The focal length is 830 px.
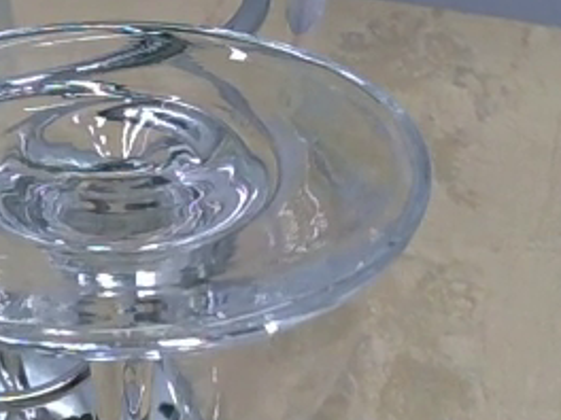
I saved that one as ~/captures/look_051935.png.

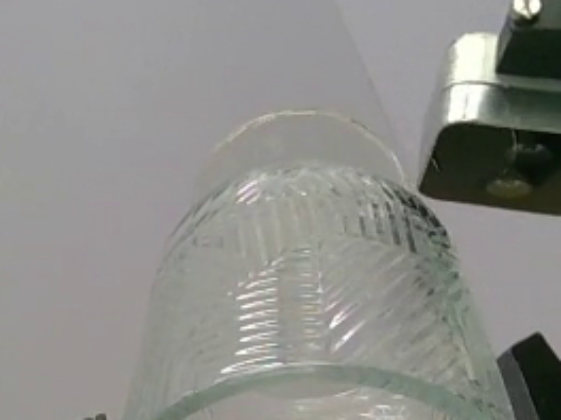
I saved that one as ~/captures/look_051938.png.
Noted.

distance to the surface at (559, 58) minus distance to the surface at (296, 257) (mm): 48
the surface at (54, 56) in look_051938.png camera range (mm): 572
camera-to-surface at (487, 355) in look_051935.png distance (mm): 415
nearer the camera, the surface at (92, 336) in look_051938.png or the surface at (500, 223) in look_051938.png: surface at (92, 336) in look_051938.png
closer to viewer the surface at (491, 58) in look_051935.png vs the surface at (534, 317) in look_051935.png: surface at (534, 317) in look_051935.png
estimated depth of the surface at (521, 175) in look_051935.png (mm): 517
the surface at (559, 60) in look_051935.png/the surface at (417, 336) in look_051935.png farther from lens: surface at (559, 60) in look_051935.png
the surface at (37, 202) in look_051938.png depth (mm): 558
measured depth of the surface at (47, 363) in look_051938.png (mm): 553
